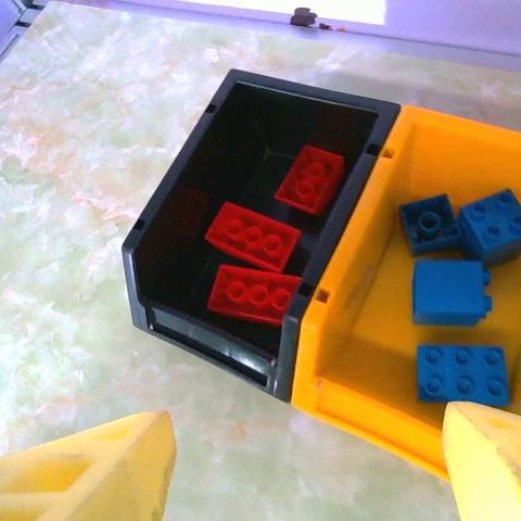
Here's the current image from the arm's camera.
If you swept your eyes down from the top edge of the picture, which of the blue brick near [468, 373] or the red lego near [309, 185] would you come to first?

The red lego.

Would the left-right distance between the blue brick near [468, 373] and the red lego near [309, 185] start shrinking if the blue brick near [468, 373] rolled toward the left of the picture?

Yes.

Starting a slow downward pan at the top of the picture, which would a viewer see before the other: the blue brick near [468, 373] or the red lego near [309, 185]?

The red lego.

